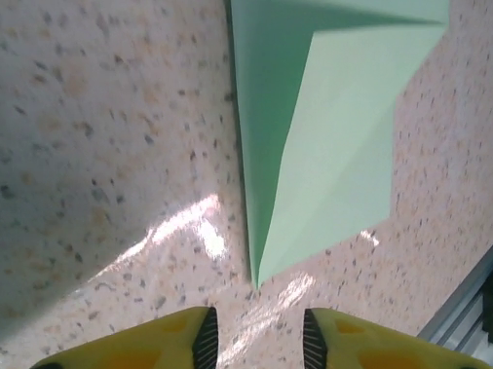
Distance between end-effector fingertips and the thin mint-green creased paper sheet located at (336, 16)? No need to be exact.
Answer:
111 millimeters, roughly.
